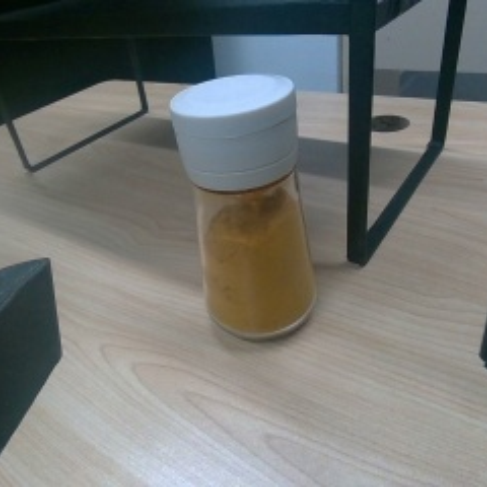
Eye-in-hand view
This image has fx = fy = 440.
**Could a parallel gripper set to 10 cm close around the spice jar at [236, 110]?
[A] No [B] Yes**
B

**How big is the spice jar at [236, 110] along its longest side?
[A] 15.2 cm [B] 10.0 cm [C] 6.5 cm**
A

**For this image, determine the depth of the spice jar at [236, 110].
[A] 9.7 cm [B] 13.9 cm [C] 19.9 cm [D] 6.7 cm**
C

